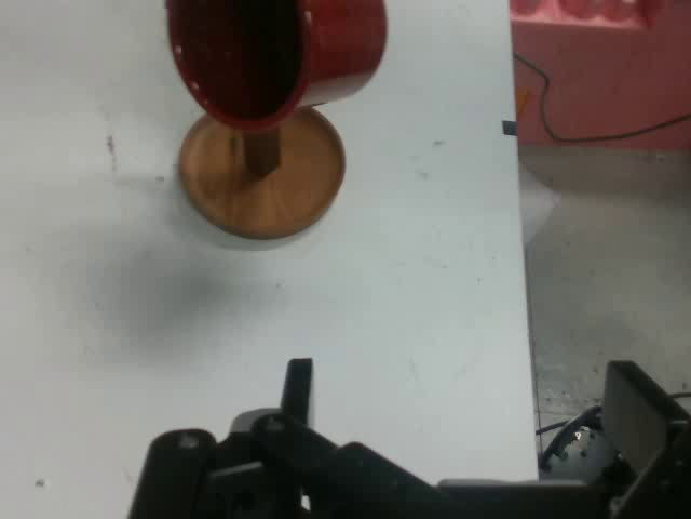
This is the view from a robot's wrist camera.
> Range to point (623, 177) in centimetres?
139.0 cm.
> Judge whether the red mug seen at (281, 54) lies more than 30 cm away from the camera. Write 1 for yes and 0 for no.
1
> For the log: distance between point (17, 178) and point (414, 262) in centimetres?
36.4 cm.
> From where this photo was taken, how far away is point (23, 197) in centimetres?
58.6 cm.
> I'd like to know which is nearer the camera: point (414, 262) or point (567, 114).
Point (414, 262).
> quick check: point (226, 215) or point (556, 150) closer to cam?
Point (226, 215).
